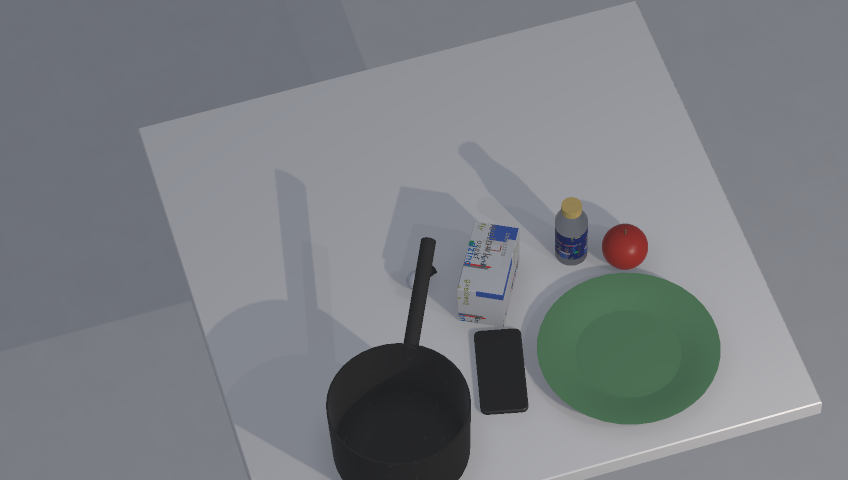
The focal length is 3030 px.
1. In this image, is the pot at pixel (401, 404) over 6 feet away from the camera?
yes
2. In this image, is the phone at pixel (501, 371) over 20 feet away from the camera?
no
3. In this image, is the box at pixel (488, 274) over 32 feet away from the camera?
no
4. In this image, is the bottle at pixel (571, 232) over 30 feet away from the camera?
no
